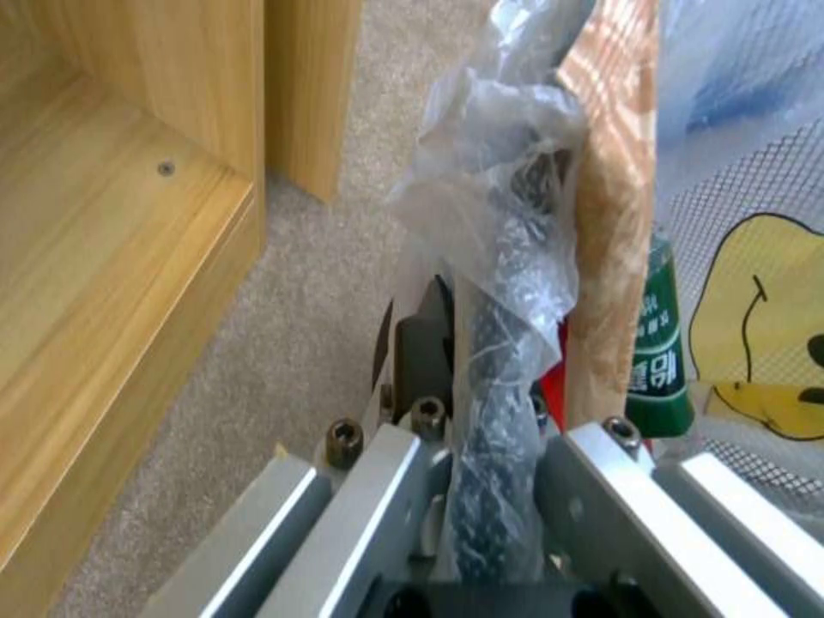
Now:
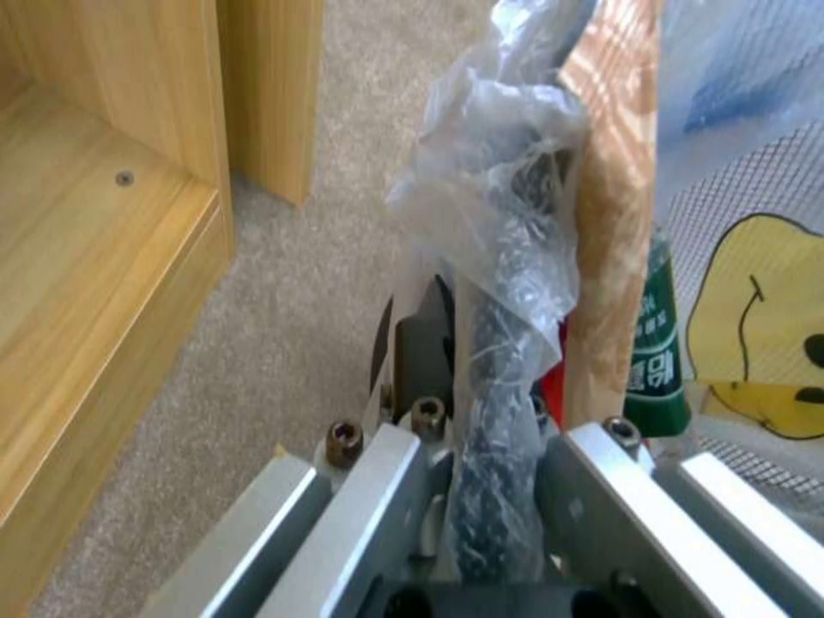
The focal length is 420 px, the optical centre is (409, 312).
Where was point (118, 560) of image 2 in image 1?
[152, 534]
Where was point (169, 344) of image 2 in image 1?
[203, 330]
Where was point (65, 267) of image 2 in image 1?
[111, 250]
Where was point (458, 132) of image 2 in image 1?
moved
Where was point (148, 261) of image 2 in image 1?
[187, 248]
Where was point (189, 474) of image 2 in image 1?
[219, 456]
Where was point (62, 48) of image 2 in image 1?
[112, 42]
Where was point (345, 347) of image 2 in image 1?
[369, 341]
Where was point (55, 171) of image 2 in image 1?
[102, 158]
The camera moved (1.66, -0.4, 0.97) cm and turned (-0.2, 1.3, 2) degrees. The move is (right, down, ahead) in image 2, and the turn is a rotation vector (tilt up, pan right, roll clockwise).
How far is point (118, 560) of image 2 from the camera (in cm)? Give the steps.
Same point in image 1: (152, 534)
Lens distortion: small, but non-square pixels can throw off triangulation
Estimated depth ≈ 33.7 cm
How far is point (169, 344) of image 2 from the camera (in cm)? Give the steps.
Same point in image 1: (203, 330)
Lens distortion: small
Without the rotation = (203, 330) rotated by (0.2, -1.3, -2) degrees = (192, 336)
Disparity in x = 192 − 169 = 23 px
Pixels from centre = 192 − 409 = -217 px
Depth = (focal length × move right − pixels from centre × move ahead) ÷ disparity = (420 × 1.66 − (-217) × 0.97) ÷ 23 = (697.2 − (-210.49)) ÷ 23 = 907.69 ÷ 23 = 39.5 cm
